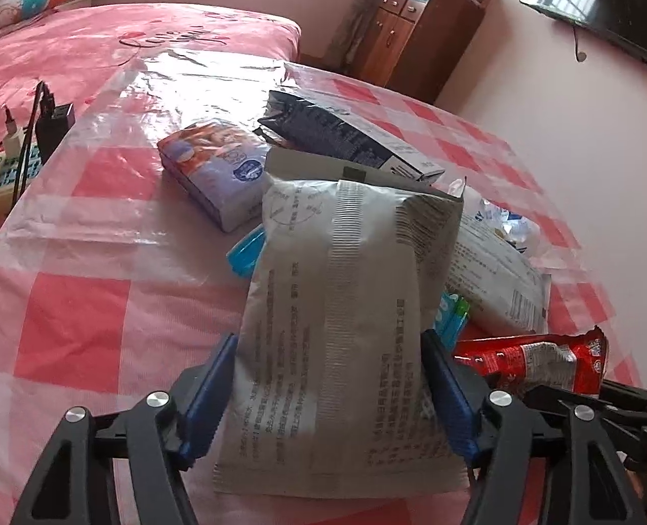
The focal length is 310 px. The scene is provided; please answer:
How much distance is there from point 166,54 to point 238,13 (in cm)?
117.4

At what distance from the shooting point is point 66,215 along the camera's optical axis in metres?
0.130

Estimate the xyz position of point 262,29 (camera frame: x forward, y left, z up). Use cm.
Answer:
(83.2, 21.4, 79.8)

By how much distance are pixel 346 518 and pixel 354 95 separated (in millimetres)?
411

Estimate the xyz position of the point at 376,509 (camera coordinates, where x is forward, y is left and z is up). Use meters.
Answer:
(0.097, -0.021, -0.102)

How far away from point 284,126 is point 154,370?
0.170 m

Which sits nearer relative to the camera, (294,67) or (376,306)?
(376,306)

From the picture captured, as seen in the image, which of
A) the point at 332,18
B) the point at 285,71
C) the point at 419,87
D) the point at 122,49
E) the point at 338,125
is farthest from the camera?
the point at 332,18

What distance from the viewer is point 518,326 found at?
0.161m

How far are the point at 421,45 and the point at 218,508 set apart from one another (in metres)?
1.705

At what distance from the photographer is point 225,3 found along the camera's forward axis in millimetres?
1679

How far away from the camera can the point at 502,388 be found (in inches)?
4.99

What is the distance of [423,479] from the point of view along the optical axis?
0.086 m

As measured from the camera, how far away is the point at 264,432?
87mm

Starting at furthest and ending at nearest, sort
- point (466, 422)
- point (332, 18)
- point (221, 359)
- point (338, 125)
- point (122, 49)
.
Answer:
point (332, 18), point (122, 49), point (338, 125), point (221, 359), point (466, 422)

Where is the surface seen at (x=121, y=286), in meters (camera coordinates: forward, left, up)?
(0.122, 0.094, -0.011)

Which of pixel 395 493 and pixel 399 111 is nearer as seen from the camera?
pixel 395 493

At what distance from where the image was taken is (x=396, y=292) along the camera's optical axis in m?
0.096

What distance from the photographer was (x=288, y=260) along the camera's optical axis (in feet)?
0.329

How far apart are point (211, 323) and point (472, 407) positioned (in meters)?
0.107

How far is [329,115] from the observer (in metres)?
0.179

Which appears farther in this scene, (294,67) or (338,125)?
(294,67)

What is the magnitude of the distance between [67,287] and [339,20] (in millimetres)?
2636
